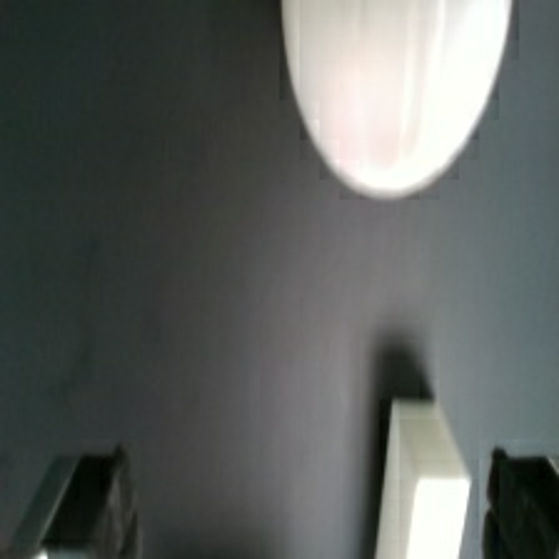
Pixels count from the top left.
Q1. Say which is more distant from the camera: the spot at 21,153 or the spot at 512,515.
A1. The spot at 21,153.

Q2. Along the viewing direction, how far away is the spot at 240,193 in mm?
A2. ~152 mm.

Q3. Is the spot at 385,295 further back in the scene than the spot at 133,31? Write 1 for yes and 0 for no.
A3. 1

